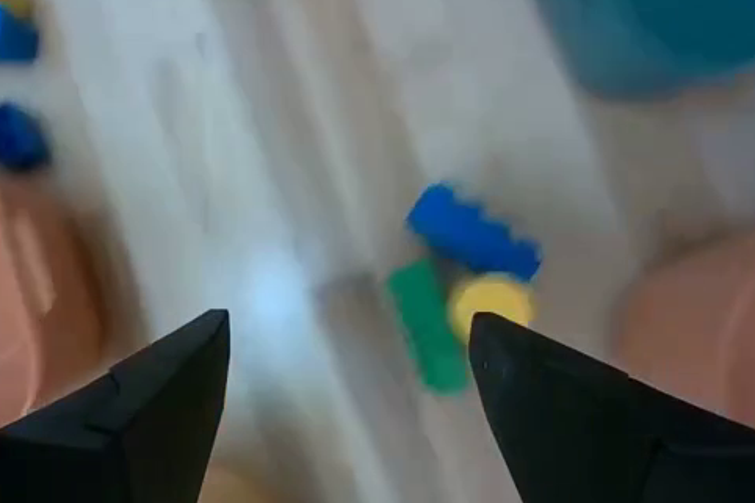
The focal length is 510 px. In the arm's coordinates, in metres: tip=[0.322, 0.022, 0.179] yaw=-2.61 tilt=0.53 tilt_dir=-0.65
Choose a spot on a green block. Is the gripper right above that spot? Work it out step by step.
Green block: pixel (419, 301)
Where the gripper would land: (397, 321)
Gap right in the image ≈ 0.012 m
Gap up in the image ≈ 0.010 m
Image right, in the arm's axes = (cos(yaw), sin(yaw)) = (cos(-2.61), sin(-2.61)) = (-0.862, -0.507)
Image up, in the arm's axes = (-sin(yaw), cos(yaw)) = (0.507, -0.862)
Move = gap right * image right + gap up * image up = 0.012 * (-0.862, -0.507) + 0.010 * (0.507, -0.862) = (-0.005, -0.015) m
Goal = tip + move = (0.322, 0.022) + (-0.005, -0.015) = (0.317, 0.007) m
Length of the move = sqrt((-0.005)^2 + (-0.015)^2) = 0.016 m
Lined up (within 0.02 m)? 0.016 < 0.02, so yes
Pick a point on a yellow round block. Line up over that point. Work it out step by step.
Yellow round block: pixel (492, 293)
Where the gripper would land: (397, 321)
Gap right in the image ≈ 0.043 m
Gap up in the image ≈ 0.012 m
Image right, in the arm's axes = (cos(yaw), sin(yaw)) = (cos(-2.61), sin(-2.61)) = (-0.862, -0.507)
Image up, in the arm's axes = (-sin(yaw), cos(yaw)) = (0.507, -0.862)
Move = gap right * image right + gap up * image up = 0.043 * (-0.862, -0.507) + 0.012 * (0.507, -0.862) = (-0.031, -0.032) m
Goal = tip + move = (0.322, 0.022) + (-0.031, -0.032) = (0.291, -0.010) m
Length of the move = sqrt((-0.031)^2 + (-0.032)^2) = 0.045 m
Lined up to begin with (within 0.02 m)? 0.045 >= 0.02, so no
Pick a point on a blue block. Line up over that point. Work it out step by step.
Blue block: pixel (470, 238)
Where the gripper would land: (397, 321)
Gap right in the image ≈ 0.037 m
Gap up in the image ≈ 0.039 m
Image right, in the arm's axes = (cos(yaw), sin(yaw)) = (cos(-2.61), sin(-2.61)) = (-0.862, -0.507)
Image up, in the arm's axes = (-sin(yaw), cos(yaw)) = (0.507, -0.862)
Move = gap right * image right + gap up * image up = 0.037 * (-0.862, -0.507) + 0.039 * (0.507, -0.862) = (-0.012, -0.052) m
Goal = tip + move = (0.322, 0.022) + (-0.012, -0.052) = (0.310, -0.030) m
Length of the move = sqrt((-0.012)^2 + (-0.052)^2) = 0.053 m
Lined up to begin with (within 0.02 m)? 0.053 >= 0.02, so no
